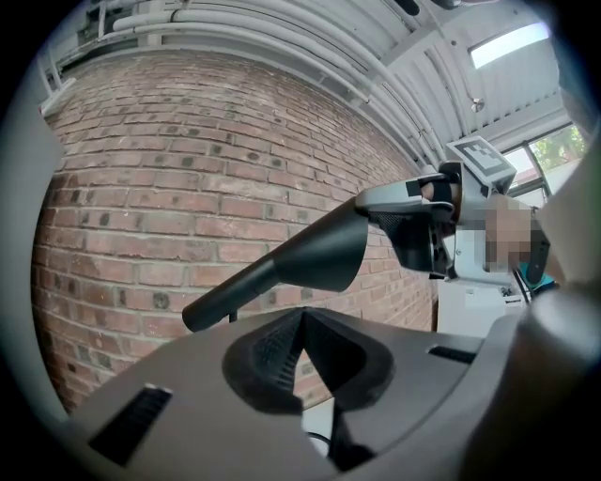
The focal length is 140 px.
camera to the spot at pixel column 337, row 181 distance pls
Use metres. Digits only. 0.56
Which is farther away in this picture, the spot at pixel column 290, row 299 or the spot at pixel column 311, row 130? spot at pixel column 311, row 130
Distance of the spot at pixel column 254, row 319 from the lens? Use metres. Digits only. 0.08
